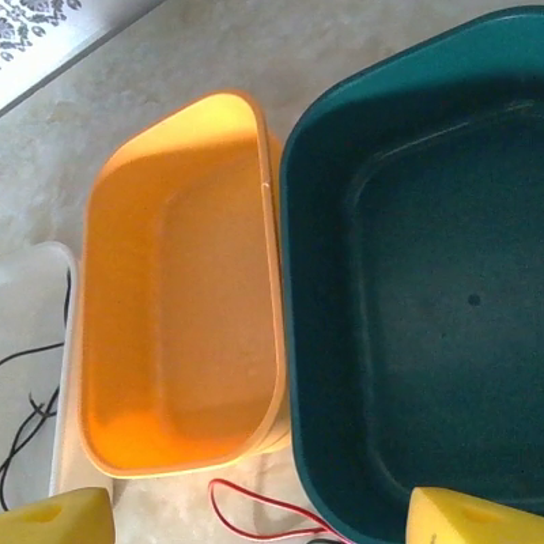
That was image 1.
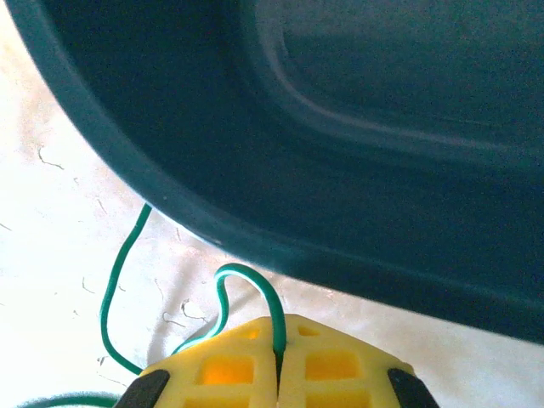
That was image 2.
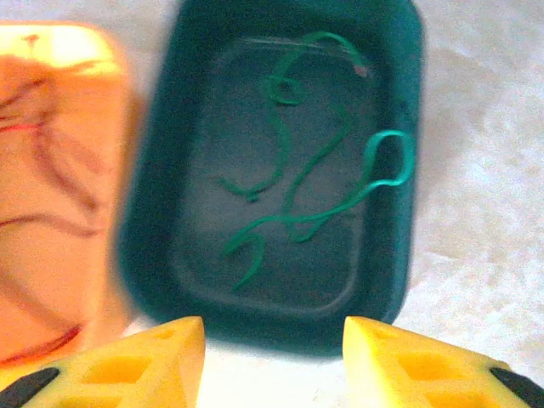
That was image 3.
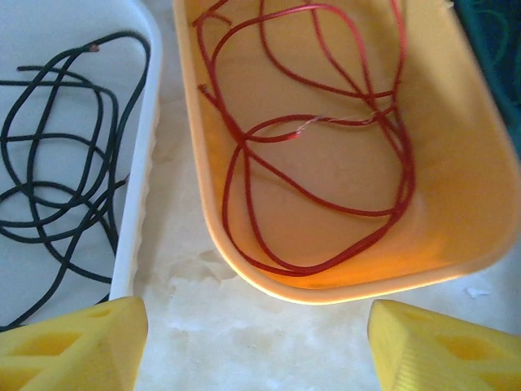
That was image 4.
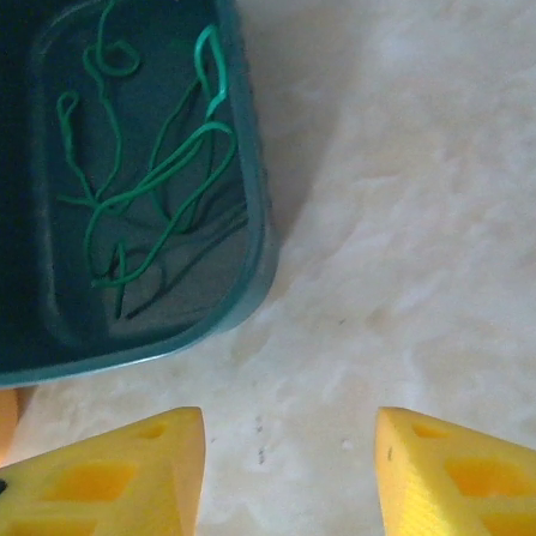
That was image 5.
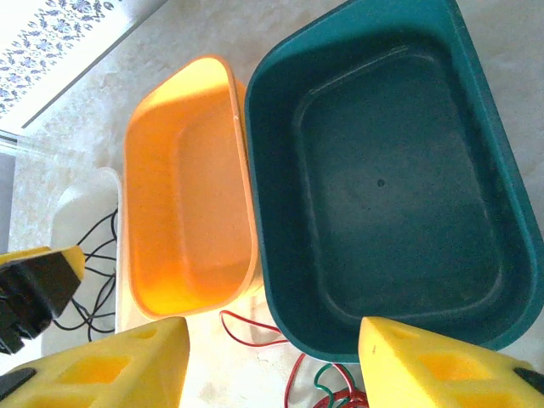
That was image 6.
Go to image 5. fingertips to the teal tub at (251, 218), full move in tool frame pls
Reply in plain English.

Should be 1.3 cm to the left, 0.8 cm up and 9.4 cm forward.

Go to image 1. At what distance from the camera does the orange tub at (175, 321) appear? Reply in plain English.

It's about 40.8 cm away.

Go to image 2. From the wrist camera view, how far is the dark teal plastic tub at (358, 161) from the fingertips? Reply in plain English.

Estimated at 5.4 cm.

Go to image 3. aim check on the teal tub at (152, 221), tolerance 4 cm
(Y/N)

N

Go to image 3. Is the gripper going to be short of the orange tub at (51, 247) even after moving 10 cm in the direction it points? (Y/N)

Y

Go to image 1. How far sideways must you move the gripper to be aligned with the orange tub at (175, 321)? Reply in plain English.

Close to 6.1 cm to the left.

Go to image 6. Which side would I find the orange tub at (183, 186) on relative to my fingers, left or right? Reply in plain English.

The orange tub at (183, 186)? left.

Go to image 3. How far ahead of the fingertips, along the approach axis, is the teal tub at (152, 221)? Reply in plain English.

Approximately 11.4 cm.

